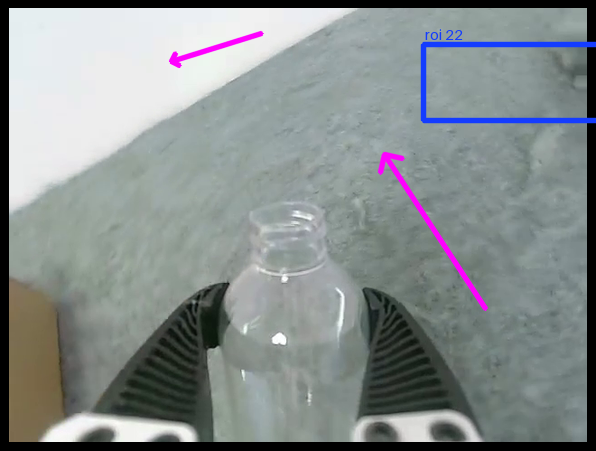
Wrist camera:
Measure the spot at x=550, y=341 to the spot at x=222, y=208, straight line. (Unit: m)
0.271 m
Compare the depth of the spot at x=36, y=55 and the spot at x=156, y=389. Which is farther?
the spot at x=36, y=55
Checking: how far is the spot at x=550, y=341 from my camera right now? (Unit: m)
0.245 m
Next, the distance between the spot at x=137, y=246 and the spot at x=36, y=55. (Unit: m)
0.191 m
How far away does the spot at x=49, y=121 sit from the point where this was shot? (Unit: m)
0.401 m
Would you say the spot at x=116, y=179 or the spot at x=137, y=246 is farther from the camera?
the spot at x=116, y=179
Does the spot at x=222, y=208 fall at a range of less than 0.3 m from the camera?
no
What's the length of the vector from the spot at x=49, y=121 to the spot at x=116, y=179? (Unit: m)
0.081 m
